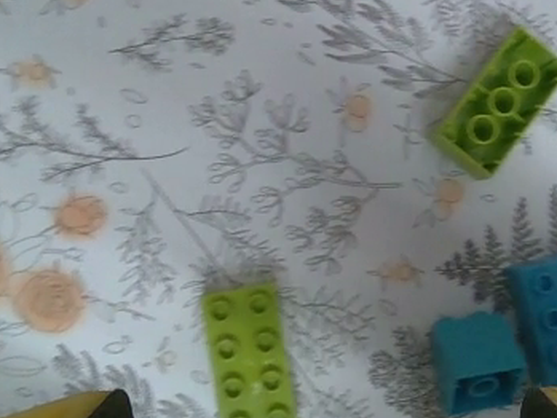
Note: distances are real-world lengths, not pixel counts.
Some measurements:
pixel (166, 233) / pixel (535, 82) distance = 178 millimetres.
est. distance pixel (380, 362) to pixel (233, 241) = 87 millimetres.
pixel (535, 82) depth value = 269 millimetres.
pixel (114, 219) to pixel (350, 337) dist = 119 millimetres.
